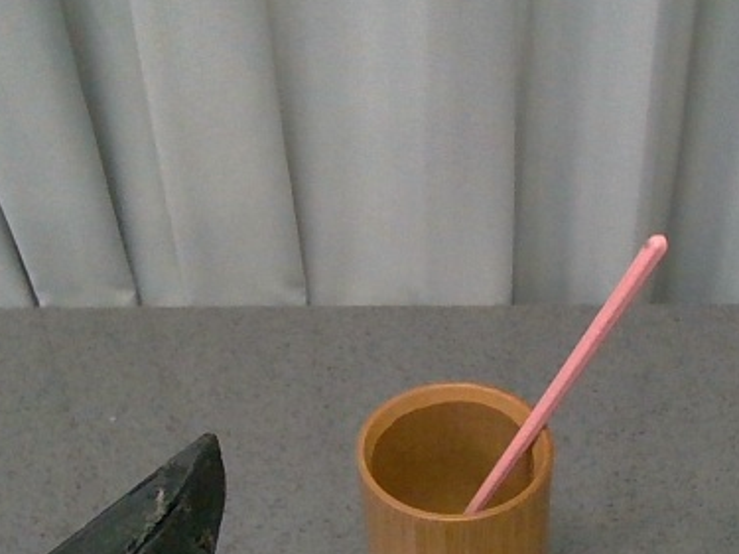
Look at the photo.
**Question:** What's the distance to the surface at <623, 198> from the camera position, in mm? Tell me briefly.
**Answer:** Its depth is about 598 mm.

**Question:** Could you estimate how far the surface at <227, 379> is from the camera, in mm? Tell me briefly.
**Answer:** Looks like 579 mm.

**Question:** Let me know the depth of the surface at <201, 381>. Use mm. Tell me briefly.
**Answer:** Looks like 579 mm.

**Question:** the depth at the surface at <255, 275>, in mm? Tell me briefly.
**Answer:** I'd estimate 649 mm.

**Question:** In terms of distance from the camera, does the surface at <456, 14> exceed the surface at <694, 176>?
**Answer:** No

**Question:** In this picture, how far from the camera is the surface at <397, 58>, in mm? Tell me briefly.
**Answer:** Estimated at 553 mm.

